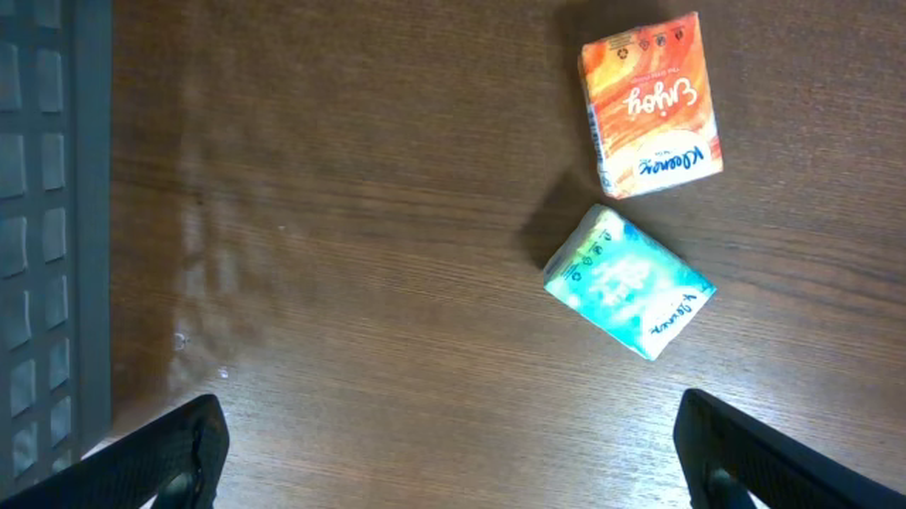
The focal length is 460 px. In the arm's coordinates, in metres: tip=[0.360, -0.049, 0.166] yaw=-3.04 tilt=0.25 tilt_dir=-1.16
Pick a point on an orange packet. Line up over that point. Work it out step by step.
Orange packet: pixel (643, 69)
Where the gripper would land: (477, 248)
Error right in the picture ~ 0.077 m
Error up in the picture ~ 0.092 m
Picture right, in the arm's axes = (cos(yaw), sin(yaw)) = (cos(-3.04), sin(-3.04)) = (-0.995, -0.101)
Picture up, in the arm's axes = (-sin(yaw), cos(yaw)) = (0.101, -0.995)
Move = error right * picture right + error up * picture up = 0.077 * (-0.995, -0.101) + 0.092 * (0.101, -0.995) = (-0.067, -0.099) m
Goal = tip + move = (0.360, -0.049) + (-0.067, -0.099) = (0.293, -0.148) m
Length of the move = sqrt((-0.067)**2 + (-0.099)**2) = 0.120 m
Lined up before moving (within 0.02 m)? 0.120 >= 0.02, so no
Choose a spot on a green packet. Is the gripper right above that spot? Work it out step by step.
Green packet: pixel (615, 275)
Where the gripper would land: (477, 248)
Error right in the picture ~ 0.072 m
Error up in the picture ~ -0.007 m
Picture right, in the arm's axes = (cos(yaw), sin(yaw)) = (cos(-3.04), sin(-3.04)) = (-0.995, -0.101)
Picture up, in the arm's axes = (-sin(yaw), cos(yaw)) = (0.101, -0.995)
Move = error right * picture right + error up * picture up = 0.072 * (-0.995, -0.101) + (-0.007) * (0.101, -0.995) = (-0.072, 0.000) m
Goal = tip + move = (0.360, -0.049) + (-0.072, 0.000) = (0.288, -0.049) m
Length of the move = sqrt((-0.072)**2 + 0.000**2) = 0.072 m
Lined up (within 0.02 m)? 0.072 >= 0.02, so no
